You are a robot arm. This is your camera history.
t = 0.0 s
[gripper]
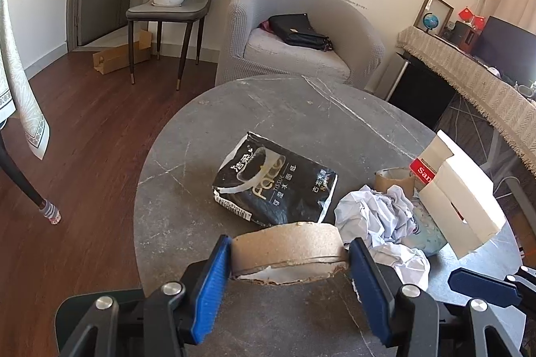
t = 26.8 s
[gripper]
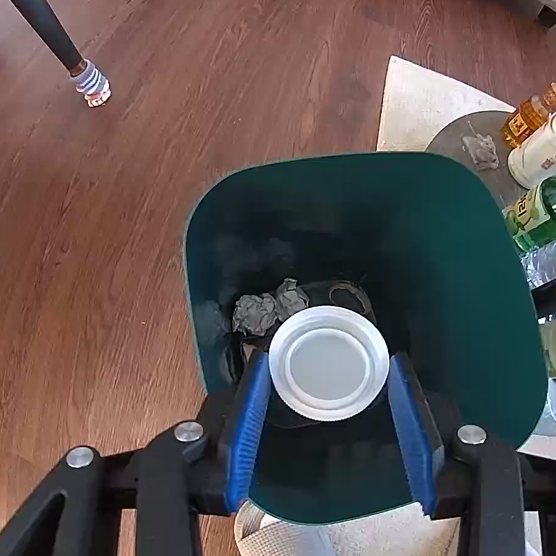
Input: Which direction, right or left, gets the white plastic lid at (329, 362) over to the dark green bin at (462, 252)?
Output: right
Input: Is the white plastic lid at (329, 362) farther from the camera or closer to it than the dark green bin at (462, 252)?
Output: closer
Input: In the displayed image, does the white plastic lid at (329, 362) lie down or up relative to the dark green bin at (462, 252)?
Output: down
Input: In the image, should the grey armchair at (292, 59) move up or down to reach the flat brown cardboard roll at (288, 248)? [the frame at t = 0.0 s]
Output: down
